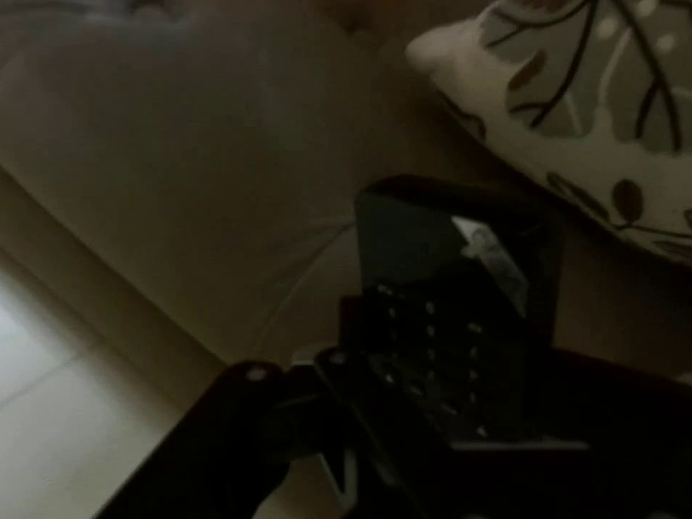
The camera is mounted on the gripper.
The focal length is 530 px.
Could you work out the distance between point <139, 264> and point <102, 231>?
[A] 0.023 m [B] 0.013 m [C] 0.007 m
A
When you look at this photo, can you tell me which of the two, point <554, 234> or point <309, 132>, is positioned farther away from the camera that took it?
[A] point <309, 132> [B] point <554, 234>
A
Compute the norm of the vector from point <554, 234> to point <252, 193>.
[A] 0.162 m [B] 0.094 m [C] 0.486 m [D] 0.281 m
A
Report the point-to-point distance between point <309, 132> and point <620, 290>.
[A] 0.257 m [B] 0.363 m [C] 0.182 m [D] 0.129 m
C
What's the distance from my viewpoint to point <139, 264>?
[A] 0.513 m [B] 2.173 m [C] 0.249 m [D] 1.056 m
C
Does point <102, 231> lie beyond 0.5 m of the camera?
[A] Yes [B] No
B
Could you estimate how far point <620, 290> is from the camera?
[A] 0.578 m [B] 2.552 m [C] 1.214 m [D] 0.275 m
D
is point <73, 159> further away than 0.2 m from cam
[A] Yes [B] No
A
